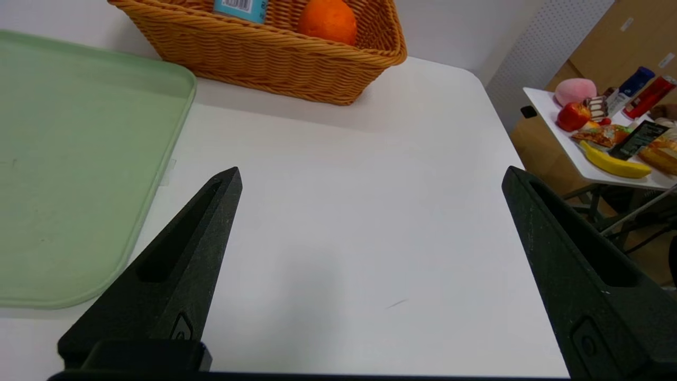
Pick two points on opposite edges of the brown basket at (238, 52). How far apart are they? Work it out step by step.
Physical span ≈ 26.5 cm
Edge pixels: (157, 52), (406, 52)
Apparent span = 406 - 157 = 249 px
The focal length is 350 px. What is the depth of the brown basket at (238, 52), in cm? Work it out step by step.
Distance = focal length * physical span / apparent span = 350 * 26.5 / 249 = 37.2 cm
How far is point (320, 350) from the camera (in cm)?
23.6
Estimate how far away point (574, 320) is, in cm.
8.6
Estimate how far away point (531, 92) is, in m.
1.172
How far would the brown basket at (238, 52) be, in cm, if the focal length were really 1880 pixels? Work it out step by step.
Distance = focal length * physical span / apparent span = 1880 * 26.5 / 249 = 200.1 cm
